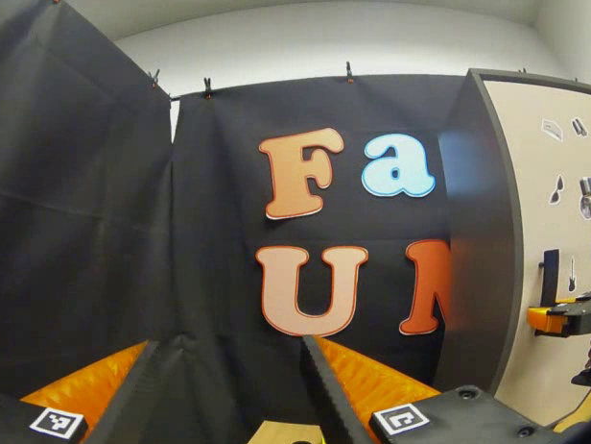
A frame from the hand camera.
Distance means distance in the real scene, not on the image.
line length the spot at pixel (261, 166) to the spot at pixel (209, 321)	58 cm
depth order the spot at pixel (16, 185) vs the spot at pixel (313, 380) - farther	The spot at pixel (16, 185)
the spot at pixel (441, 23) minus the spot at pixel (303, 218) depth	65 cm
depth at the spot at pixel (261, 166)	96 cm
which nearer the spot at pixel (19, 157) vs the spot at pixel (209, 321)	The spot at pixel (19, 157)
